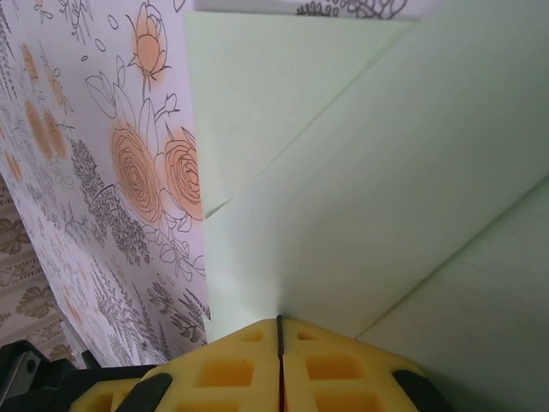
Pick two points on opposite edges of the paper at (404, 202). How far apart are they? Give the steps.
Actual size ≈ 3.2 cm
Endpoints: (326, 110), (449, 255)
Size in the image = √((449 − 326)² + (255 − 110)²) = 190 px
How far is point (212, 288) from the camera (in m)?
0.119
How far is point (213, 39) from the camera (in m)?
0.075
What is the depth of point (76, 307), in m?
0.412
